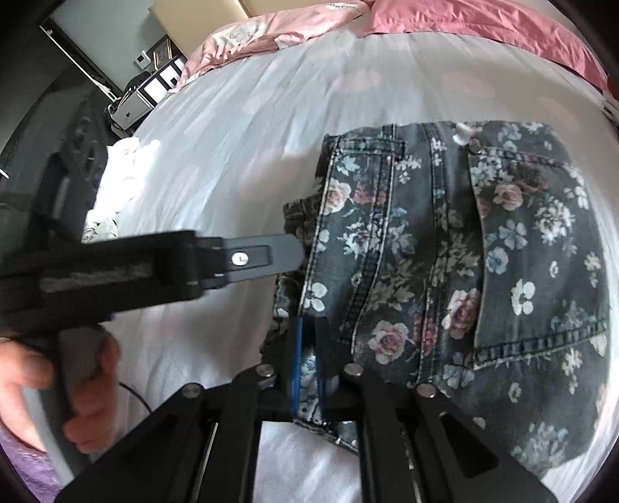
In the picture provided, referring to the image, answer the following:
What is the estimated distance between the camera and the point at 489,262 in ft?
0.300

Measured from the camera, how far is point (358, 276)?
0.415ft

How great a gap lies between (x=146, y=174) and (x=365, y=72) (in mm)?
432

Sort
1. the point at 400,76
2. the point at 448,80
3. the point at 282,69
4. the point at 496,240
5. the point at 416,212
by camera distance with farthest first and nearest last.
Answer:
the point at 282,69, the point at 400,76, the point at 448,80, the point at 416,212, the point at 496,240

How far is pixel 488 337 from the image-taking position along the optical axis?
8.5 centimetres

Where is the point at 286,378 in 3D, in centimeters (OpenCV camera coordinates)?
(-0.7, 4.0, 7.6)

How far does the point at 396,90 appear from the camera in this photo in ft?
0.701

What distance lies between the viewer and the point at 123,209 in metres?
0.373

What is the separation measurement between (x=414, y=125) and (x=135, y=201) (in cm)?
46.6

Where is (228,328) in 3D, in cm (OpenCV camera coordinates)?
(-6.3, 5.2, 17.8)

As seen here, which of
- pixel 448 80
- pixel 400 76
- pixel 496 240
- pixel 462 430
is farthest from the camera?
pixel 400 76

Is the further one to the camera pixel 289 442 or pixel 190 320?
pixel 190 320

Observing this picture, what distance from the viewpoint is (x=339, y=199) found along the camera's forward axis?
13.0 centimetres

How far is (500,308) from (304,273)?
4.15 inches

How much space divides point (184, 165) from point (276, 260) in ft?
1.059

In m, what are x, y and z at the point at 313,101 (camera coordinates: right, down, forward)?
(0.008, -0.211, 0.258)

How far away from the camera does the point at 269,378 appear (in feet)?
0.241

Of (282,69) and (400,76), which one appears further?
(282,69)

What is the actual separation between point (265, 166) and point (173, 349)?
8.24 inches

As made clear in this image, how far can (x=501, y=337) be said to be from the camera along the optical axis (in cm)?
8.1

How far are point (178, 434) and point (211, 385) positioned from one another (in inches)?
5.62

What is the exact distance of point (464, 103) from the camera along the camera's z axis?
0.174 metres

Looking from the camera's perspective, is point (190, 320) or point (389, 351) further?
point (190, 320)
